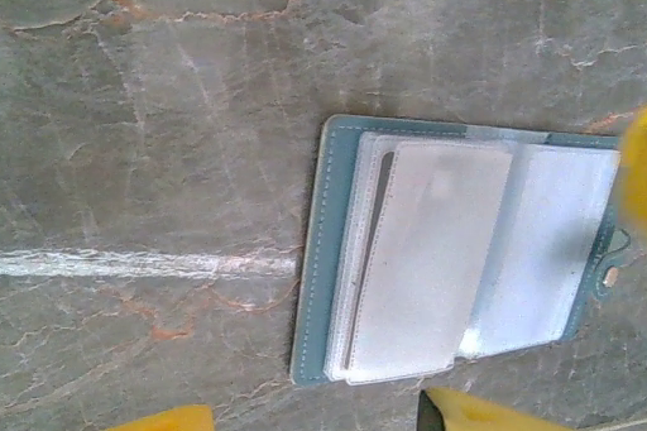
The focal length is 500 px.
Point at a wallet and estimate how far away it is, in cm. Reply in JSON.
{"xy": [459, 238], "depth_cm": 18.5}
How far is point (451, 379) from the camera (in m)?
0.238
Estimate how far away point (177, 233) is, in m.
0.158
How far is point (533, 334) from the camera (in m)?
0.235
